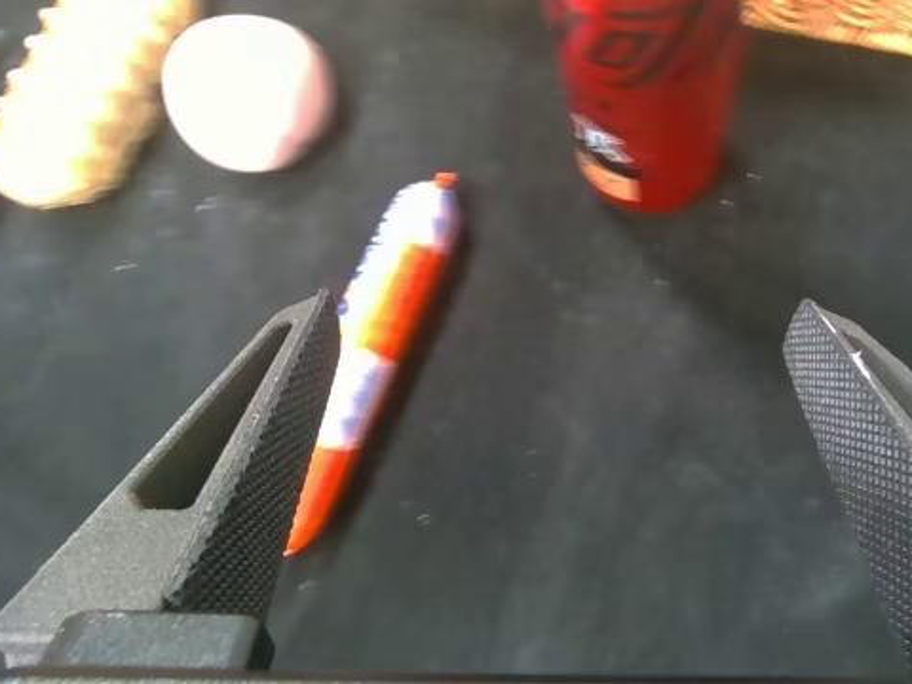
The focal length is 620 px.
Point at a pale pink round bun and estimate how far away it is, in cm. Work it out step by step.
Location: (247, 82)
Edges: (164, 94), (335, 94)
Size in pixels = 335 − 164 = 171 px
Real size ≈ 7.6 cm
Distance from the camera = focal length × real size ÷ size in pixels = 620 × 7.6 ÷ 171 = 27.6 cm
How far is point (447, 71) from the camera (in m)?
0.29
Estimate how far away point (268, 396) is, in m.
0.10
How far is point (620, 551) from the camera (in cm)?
23.6
